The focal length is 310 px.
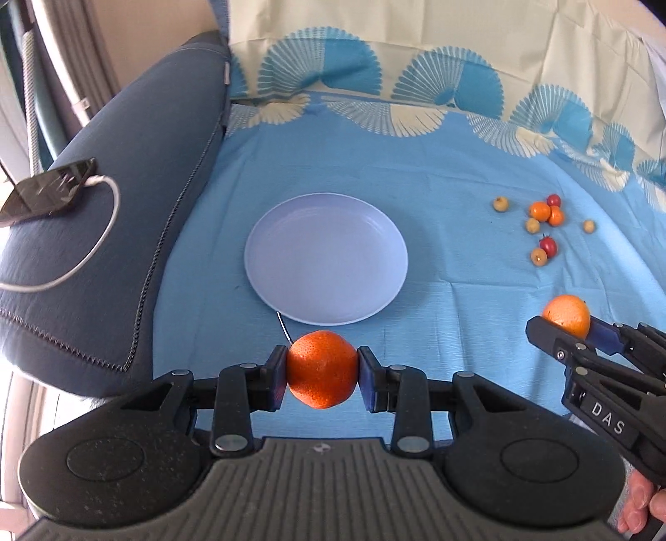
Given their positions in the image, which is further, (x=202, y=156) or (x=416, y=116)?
(x=416, y=116)

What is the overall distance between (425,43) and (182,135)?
1.669 feet

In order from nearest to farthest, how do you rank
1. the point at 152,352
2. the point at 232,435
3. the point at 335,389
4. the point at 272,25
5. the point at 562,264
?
the point at 232,435
the point at 335,389
the point at 152,352
the point at 562,264
the point at 272,25

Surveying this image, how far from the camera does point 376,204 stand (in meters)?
0.452

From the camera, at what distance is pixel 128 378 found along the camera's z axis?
0.264 m

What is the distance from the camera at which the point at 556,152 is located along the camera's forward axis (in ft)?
1.796

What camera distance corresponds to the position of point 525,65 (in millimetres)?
470

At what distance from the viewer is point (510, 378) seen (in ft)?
1.020

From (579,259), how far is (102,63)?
1.308 metres

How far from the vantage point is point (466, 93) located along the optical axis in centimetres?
55.2

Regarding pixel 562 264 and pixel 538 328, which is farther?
pixel 562 264

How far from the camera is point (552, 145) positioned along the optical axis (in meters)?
0.541

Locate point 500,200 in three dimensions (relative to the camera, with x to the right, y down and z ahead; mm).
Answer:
(291, -130, 443)

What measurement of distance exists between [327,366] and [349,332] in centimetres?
22.5

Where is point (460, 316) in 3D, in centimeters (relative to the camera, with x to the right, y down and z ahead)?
(16.7, 4.6, 35.5)

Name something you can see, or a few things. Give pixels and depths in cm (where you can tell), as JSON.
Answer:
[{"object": "empty pale lilac plate", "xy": [325, 258], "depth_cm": 38.9}, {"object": "dark blue cushion", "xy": [125, 208], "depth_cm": 29.0}, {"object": "deep-orange tangerine", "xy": [322, 368], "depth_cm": 12.2}, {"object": "phone", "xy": [45, 194]}]

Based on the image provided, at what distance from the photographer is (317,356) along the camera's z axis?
124 millimetres

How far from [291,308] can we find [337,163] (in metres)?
0.277
